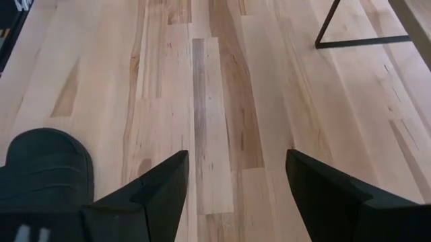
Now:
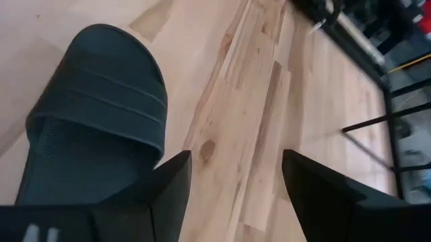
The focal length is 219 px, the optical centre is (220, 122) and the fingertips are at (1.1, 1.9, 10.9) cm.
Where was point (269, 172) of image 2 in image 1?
[220, 150]
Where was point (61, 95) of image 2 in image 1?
out of view
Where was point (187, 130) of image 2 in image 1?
[121, 162]
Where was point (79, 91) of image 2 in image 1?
out of view
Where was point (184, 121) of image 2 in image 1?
[116, 158]
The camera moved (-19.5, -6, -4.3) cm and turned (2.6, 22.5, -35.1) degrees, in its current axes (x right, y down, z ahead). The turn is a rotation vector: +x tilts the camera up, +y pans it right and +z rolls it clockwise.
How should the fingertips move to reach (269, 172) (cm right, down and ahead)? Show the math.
Same point in image 1: (220, 150)
Lens distortion: small
With the camera's turn undone = (220, 150) rotated by (-2.6, -22.5, 35.1) degrees = (113, 130)
Parallax in x = 113 - 269 = -156 px
Pixels from centre = 113 - 220 = -107 px
Depth = (focal length × move right - pixels from centre × move ahead) / parallax = (219 × (-19.5) - (-107) × (-4.3)) / (-156) = (-4270.5 - 460.1) / (-156) = -4730.6 / (-156) = 30.3 cm
Right of the camera = (x - centre x) × depth / focal length = (269 - 220) × 30.3 / 219 = 6.8 cm
Down from the camera = (y - centre y) × depth / focal length = (172 - 122) × 30.3 / 219 = 6.9 cm
Offset = (right, down, depth) - fingertips = (6.8, 6.9, 30.3) - (1.1, 1.9, 10.9) = (5.7, 5.0, 19.4) cm
Would closing now pinch that exact spot? no
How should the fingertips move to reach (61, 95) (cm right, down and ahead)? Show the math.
Same point in image 1: out of view, so can't triangulate
Depth by eye ≈ 14.4 cm
Right of the camera = (x - centre x) × depth / focal length = (61 - 220) × 14.4 / 219 = -10.5 cm
Down from the camera = (y - centre y) × depth / focal length = (95 - 122) × 14.4 / 219 = -1.8 cm
Offset = (right, down, depth) - fingertips = (-10.5, -1.8, 14.4) - (1.1, 1.9, 10.9) = (-11.6, -3.7, 3.5) cm
Would closing now pinch that exact spot? no
